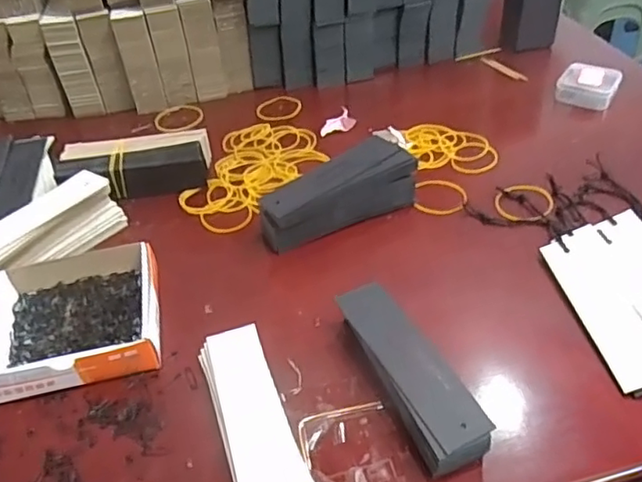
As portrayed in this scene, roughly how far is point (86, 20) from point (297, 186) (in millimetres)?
307

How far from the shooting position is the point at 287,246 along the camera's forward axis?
0.47 metres

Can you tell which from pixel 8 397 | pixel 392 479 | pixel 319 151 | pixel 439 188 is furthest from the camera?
pixel 319 151

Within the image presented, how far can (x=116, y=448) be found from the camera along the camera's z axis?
359 mm

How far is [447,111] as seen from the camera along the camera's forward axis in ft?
2.37

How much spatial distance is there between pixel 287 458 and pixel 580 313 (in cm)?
21.7

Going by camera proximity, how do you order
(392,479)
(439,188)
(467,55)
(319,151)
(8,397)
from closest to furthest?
(392,479)
(8,397)
(439,188)
(319,151)
(467,55)

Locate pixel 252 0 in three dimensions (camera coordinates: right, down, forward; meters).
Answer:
(-0.070, -0.246, 0.616)

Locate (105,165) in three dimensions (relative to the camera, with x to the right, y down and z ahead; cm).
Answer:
(-18.8, -6.6, 52.6)

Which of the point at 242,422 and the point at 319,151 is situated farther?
the point at 319,151

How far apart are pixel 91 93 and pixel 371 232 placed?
1.188 feet

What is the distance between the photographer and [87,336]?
42.3 centimetres

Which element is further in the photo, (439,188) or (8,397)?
(439,188)

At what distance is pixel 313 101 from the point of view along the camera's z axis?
68.9 cm

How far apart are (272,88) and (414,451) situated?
1.514ft

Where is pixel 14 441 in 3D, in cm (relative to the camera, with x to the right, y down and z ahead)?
(-18.5, 12.1, 36.6)

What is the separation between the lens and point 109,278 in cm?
46.3

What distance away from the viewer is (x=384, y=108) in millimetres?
706

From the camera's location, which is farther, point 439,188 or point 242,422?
point 439,188

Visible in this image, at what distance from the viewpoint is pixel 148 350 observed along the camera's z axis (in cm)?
38.8

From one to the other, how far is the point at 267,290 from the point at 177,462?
0.462 ft

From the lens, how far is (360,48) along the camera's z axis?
0.66 metres

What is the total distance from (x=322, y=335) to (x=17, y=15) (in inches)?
18.41
